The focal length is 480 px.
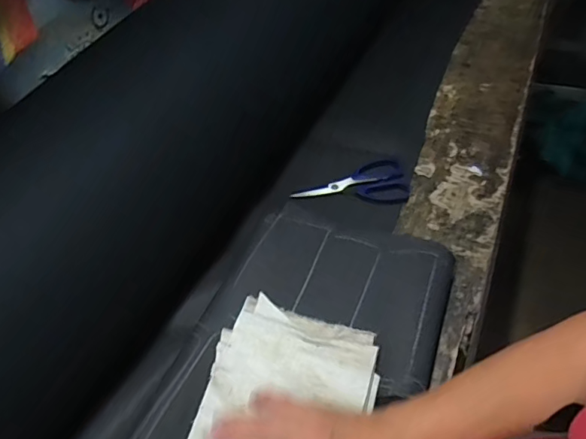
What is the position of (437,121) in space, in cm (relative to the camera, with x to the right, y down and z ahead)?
(24.7, -16.8, 82.2)

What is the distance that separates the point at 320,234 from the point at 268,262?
0.08 metres

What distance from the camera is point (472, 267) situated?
2.099 feet

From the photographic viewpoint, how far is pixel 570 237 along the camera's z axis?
146.5 cm

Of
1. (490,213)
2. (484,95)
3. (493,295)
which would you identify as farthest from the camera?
(493,295)

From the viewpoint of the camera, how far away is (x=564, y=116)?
63.31 inches

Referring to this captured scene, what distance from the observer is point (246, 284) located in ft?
1.94

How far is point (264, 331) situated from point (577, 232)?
1.28 m

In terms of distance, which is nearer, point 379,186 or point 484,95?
point 379,186

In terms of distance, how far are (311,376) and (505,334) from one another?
1.24m

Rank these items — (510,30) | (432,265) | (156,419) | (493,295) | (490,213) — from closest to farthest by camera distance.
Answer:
1. (156,419)
2. (432,265)
3. (490,213)
4. (510,30)
5. (493,295)

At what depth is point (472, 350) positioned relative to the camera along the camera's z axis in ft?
1.93

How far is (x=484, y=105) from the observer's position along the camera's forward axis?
83.3cm

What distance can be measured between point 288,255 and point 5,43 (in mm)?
389

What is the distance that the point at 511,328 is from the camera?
61.01 inches

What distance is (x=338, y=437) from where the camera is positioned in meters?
0.37

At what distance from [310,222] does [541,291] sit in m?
1.17

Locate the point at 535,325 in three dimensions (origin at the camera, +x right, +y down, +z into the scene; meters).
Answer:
(0.768, 0.334, 1.520)

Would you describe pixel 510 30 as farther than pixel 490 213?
Yes

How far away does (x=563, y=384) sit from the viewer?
0.34m

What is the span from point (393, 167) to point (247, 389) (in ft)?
1.34

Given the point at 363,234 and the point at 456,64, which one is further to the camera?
the point at 456,64

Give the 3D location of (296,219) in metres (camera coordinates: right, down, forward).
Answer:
(0.005, 0.000, 0.649)
